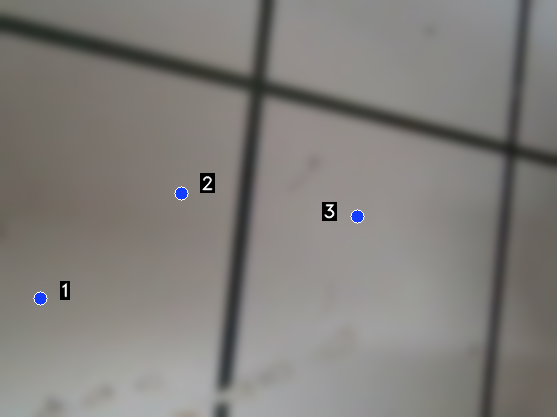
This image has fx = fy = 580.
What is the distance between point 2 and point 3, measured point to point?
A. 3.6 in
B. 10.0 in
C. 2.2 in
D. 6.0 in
C
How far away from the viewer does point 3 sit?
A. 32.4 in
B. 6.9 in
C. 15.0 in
B
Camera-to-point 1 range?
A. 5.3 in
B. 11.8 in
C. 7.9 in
A
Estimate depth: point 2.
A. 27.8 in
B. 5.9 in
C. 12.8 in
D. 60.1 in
B
